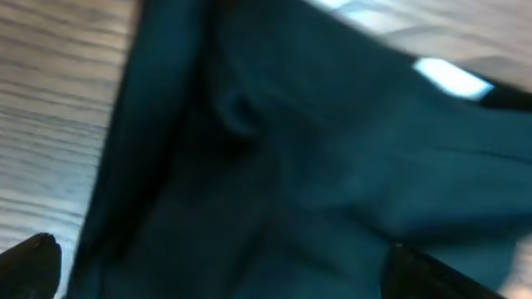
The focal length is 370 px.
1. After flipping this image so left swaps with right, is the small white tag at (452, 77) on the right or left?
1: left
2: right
1
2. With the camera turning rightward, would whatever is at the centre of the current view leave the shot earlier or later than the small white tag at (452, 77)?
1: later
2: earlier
2
